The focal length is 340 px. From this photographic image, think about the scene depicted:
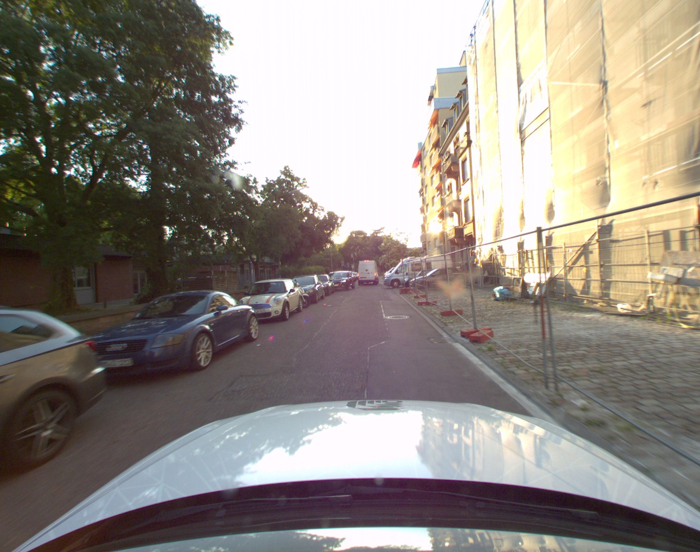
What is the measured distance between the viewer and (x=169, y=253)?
1406 centimetres

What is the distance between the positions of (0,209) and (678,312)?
66.1ft

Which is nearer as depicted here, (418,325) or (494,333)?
(494,333)

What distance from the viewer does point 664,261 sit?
730 cm

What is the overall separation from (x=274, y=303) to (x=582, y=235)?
38.5ft

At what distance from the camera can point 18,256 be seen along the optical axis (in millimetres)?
18813

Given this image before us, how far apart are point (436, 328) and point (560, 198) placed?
10272 millimetres

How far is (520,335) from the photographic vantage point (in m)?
7.08

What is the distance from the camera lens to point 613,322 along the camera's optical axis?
7.54m

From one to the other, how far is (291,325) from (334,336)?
2.52m

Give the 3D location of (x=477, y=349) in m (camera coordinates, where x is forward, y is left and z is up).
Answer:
(6.28, -2.38, -1.36)

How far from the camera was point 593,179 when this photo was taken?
12.4 metres

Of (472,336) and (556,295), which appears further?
(556,295)

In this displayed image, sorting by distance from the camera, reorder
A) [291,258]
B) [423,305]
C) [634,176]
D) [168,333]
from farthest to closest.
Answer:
[291,258] > [423,305] > [634,176] > [168,333]

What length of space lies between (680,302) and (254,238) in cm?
2166

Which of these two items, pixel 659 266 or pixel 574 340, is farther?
pixel 659 266

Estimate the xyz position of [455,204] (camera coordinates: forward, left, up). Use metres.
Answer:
(30.90, -9.73, 6.50)

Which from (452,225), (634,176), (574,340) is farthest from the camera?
(452,225)

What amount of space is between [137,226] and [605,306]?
1517 cm

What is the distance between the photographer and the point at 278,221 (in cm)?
2416

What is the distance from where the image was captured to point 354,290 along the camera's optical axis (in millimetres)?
28726

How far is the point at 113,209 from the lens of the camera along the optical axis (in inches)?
458

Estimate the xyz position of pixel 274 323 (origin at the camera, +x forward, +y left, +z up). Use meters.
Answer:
(11.42, 2.46, -1.53)
